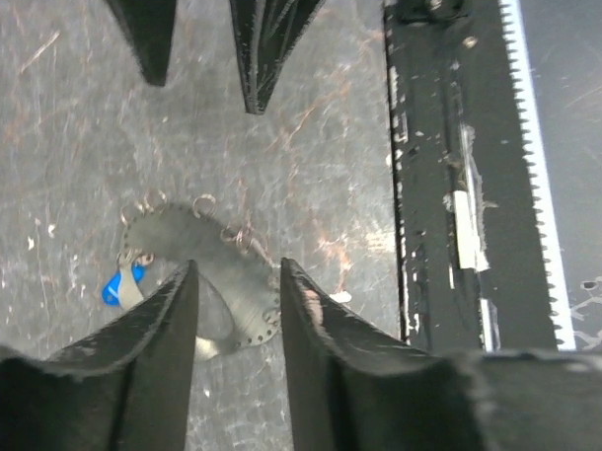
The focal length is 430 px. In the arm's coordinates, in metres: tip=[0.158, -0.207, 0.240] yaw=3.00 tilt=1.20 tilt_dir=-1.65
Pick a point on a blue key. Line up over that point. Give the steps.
Blue key: at (110, 290)
Going straight down, the gripper lands at: (286, 318)
Error right in the picture ≈ -0.162 m
Error up in the picture ≈ 0.028 m
Picture right, in the arm's axes = (cos(yaw), sin(yaw)) = (cos(3.00), sin(3.00)) = (-0.990, 0.141)
Picture up, in the arm's axes = (-sin(yaw), cos(yaw)) = (-0.141, -0.990)
Move = error right × picture right + error up × picture up = -0.162 × (-0.990, 0.141) + 0.028 × (-0.141, -0.990) = (0.156, -0.051) m
Target = tip + move = (0.158, -0.207) + (0.156, -0.051) = (0.314, -0.258) m
Length of the move = √(0.156² + (-0.051)²) = 0.164 m
Lined up before the move (within 0.02 m)? 0.164 ≥ 0.02, so no
